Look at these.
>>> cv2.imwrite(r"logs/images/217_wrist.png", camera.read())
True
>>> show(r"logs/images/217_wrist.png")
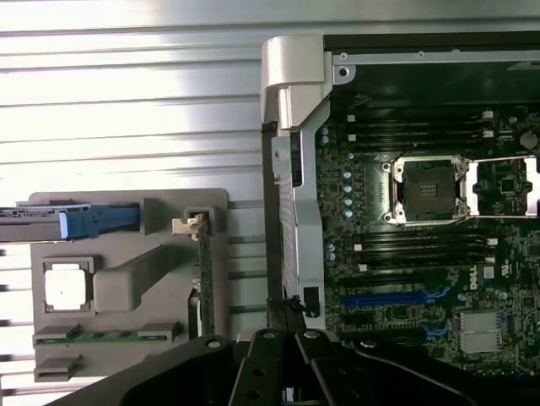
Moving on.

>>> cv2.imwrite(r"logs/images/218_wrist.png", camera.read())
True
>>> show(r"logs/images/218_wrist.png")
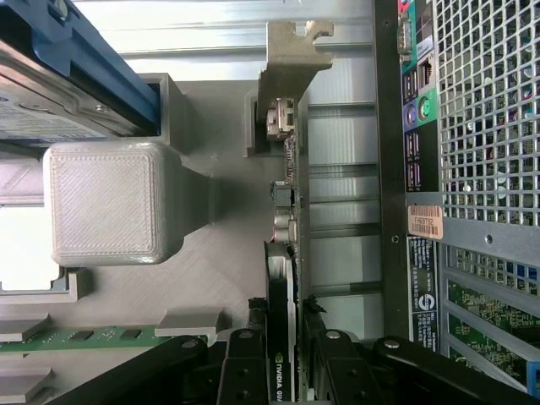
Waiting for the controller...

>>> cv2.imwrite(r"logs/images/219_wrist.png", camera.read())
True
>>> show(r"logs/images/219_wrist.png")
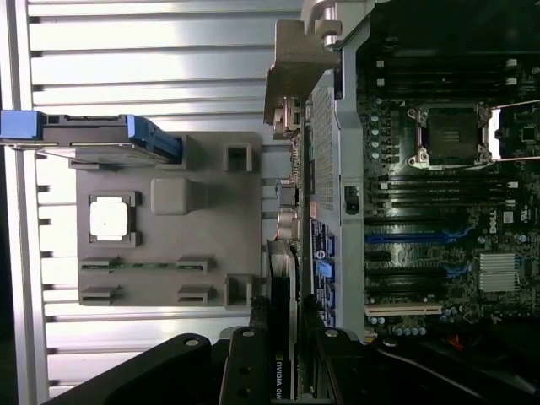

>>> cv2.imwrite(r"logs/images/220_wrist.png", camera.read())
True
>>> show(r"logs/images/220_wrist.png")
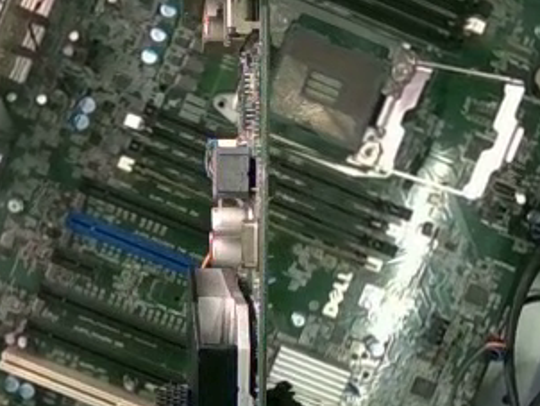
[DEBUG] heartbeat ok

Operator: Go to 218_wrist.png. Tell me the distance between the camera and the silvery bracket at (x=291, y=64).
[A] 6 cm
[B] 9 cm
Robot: [B] 9 cm
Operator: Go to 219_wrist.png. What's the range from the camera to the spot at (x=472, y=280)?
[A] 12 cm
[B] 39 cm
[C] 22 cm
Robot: [B] 39 cm
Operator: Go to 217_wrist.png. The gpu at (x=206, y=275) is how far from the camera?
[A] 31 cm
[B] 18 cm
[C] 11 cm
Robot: [A] 31 cm
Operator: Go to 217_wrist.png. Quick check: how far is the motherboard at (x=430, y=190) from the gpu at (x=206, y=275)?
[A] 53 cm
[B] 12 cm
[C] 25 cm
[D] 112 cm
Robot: [C] 25 cm
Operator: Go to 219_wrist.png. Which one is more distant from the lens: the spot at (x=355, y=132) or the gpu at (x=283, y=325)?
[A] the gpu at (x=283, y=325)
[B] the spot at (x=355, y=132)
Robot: [B] the spot at (x=355, y=132)
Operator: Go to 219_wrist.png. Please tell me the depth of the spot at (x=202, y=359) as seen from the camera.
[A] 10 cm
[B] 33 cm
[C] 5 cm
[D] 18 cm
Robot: [A] 10 cm
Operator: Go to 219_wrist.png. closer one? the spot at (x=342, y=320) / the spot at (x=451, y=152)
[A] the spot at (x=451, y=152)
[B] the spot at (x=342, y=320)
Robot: [B] the spot at (x=342, y=320)
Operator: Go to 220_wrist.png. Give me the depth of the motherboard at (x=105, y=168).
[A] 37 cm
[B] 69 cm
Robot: [A] 37 cm
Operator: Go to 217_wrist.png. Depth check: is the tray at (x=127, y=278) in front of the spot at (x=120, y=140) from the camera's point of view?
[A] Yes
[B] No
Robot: [A] Yes
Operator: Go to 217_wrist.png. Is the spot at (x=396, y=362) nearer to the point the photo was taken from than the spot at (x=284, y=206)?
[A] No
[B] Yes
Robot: [B] Yes
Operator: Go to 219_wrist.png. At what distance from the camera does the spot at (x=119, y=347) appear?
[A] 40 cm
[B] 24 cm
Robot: [A] 40 cm
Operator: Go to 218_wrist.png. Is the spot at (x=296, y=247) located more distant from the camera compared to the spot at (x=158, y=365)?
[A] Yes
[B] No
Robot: [A] Yes
